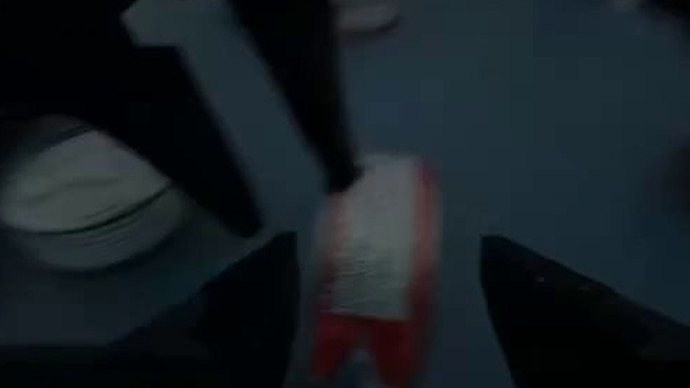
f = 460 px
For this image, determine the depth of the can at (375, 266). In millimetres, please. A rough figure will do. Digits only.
125

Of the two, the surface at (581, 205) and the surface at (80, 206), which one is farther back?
surface at (581, 205)

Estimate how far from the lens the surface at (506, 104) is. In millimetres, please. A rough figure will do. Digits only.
327

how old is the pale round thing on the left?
there's no way to tell its age from this photo.

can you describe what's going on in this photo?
it's a dark, blurry close-up of a bluish-grey surface with a few objects on it. a red and white item sits near the middle and a pale rounded thing is off to the left. black shapes, likely parts of the gripper, come in from the top left and the bottom corners.

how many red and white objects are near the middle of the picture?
there's one red and white object near the middle.

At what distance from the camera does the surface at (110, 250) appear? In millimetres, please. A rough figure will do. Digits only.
204

